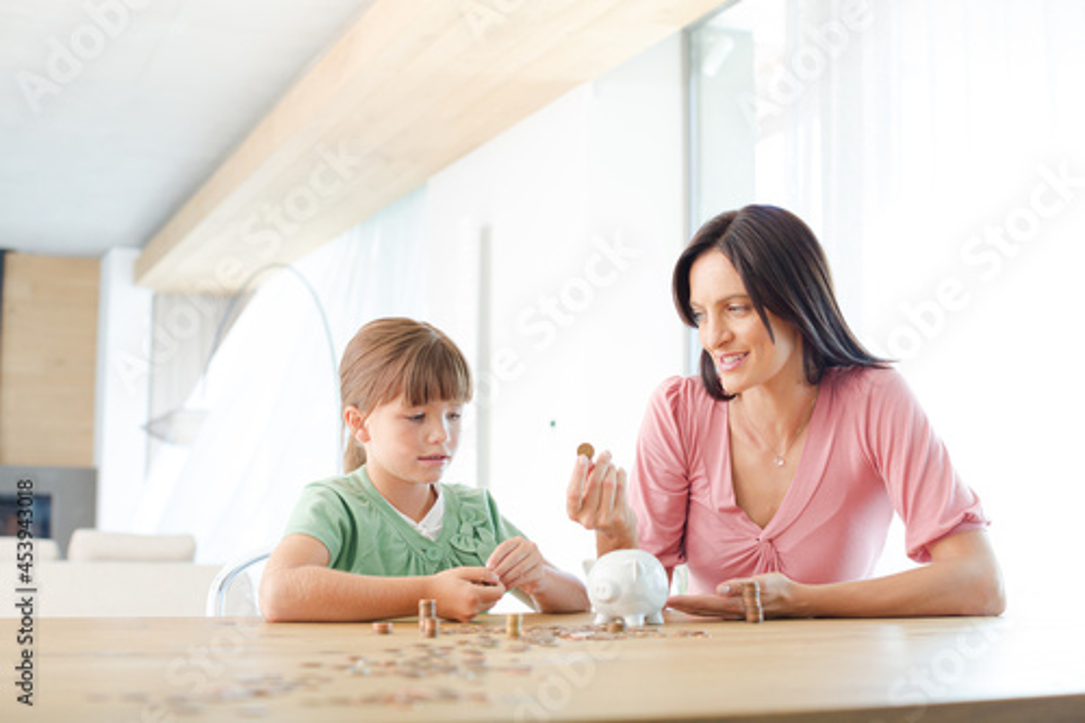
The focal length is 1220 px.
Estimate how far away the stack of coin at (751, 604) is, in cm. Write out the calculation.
Edges: (749, 581), (755, 623)
Real span ~ 4.9 cm
Span in the image = sqrt((755 - 749)**2 + (623 - 581)**2) = 42 px
Distance = focal length * real span / span in the image = 1220 * 4.9 / 42 = 142.3 cm
